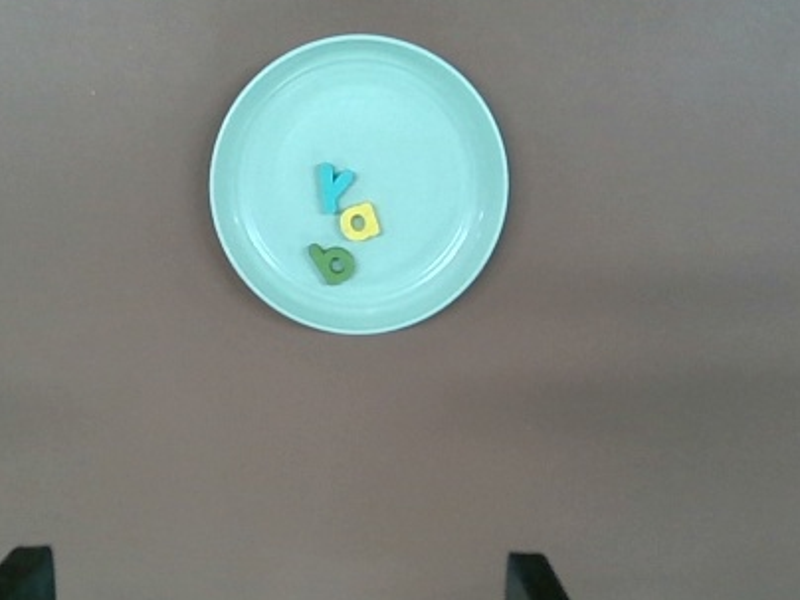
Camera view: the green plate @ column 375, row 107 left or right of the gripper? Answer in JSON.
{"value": "right"}
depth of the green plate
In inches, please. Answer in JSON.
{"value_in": 20.3}
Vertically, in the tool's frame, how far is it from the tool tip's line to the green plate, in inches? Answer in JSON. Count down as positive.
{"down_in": -5.5}
